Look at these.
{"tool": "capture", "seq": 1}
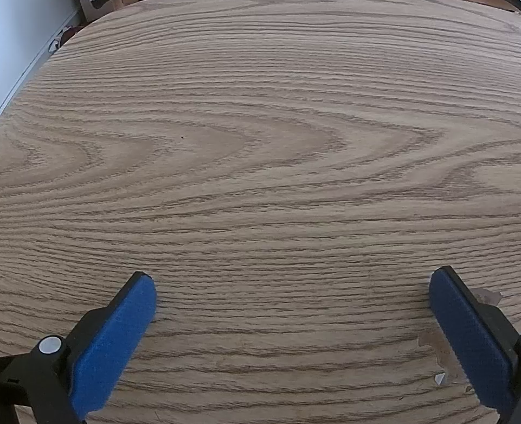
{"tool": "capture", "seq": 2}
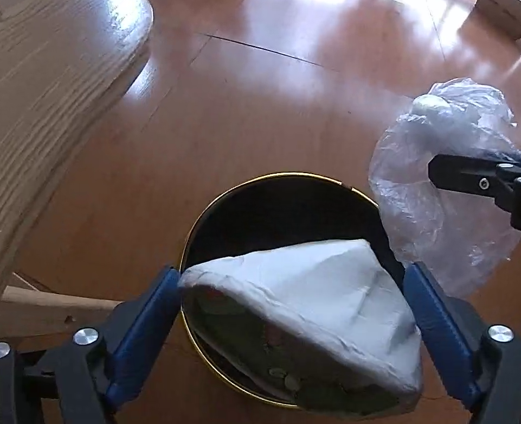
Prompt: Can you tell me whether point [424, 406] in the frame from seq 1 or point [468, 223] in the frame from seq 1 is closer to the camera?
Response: point [424, 406] in the frame from seq 1

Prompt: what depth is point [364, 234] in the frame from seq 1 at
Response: around 12.6 centimeters

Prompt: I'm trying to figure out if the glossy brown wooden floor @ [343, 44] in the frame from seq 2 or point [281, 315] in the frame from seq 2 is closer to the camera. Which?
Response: point [281, 315] in the frame from seq 2

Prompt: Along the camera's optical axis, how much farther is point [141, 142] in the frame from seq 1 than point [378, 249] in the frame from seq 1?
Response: around 4.0 centimeters

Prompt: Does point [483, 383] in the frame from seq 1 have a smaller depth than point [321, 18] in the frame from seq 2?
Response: yes

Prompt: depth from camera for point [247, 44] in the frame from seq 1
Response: around 20.1 centimeters

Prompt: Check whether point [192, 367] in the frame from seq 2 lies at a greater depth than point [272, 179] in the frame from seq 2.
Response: yes

